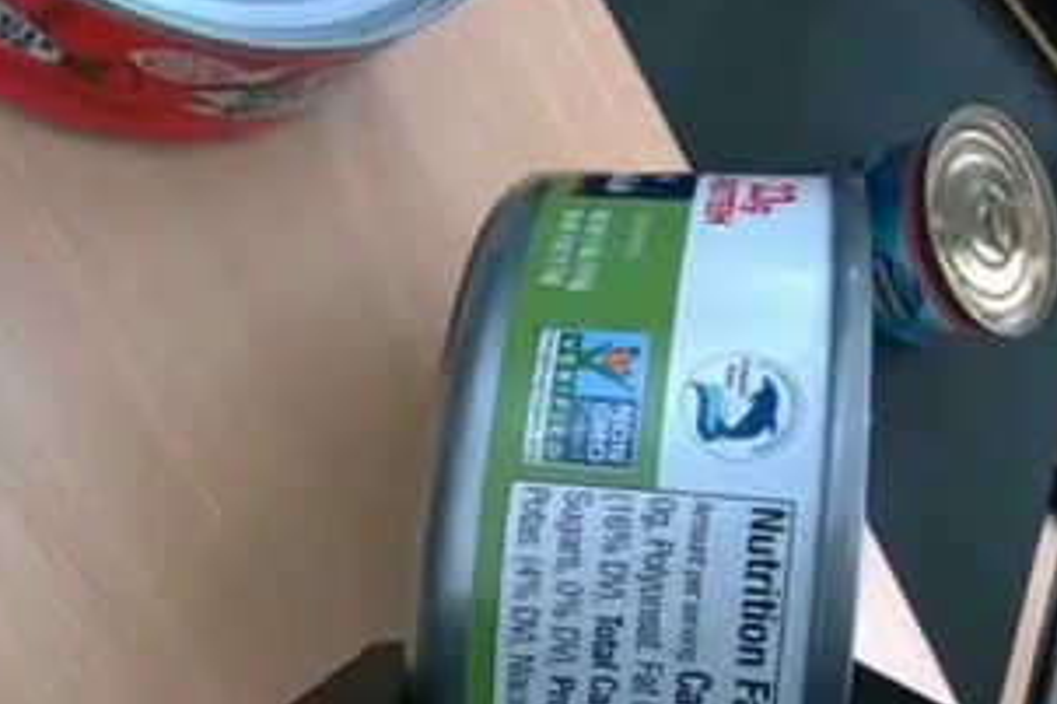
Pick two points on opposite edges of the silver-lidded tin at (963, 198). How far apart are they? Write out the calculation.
Actual size ~ 8.1 cm
Edges: (958, 114), (971, 331)
Apparent size = sqrt((971 - 958)**2 + (331 - 114)**2) = 217 px
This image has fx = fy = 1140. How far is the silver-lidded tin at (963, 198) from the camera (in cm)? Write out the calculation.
Depth = focal length * actual size / apparent size = 1140 * 8.1 / 217 = 42.6 cm
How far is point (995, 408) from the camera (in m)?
0.501
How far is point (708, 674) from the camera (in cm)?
8.2
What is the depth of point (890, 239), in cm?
42.2
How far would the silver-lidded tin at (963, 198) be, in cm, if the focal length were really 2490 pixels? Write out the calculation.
Depth = focal length * actual size / apparent size = 2490 * 8.1 / 217 = 92.9 cm
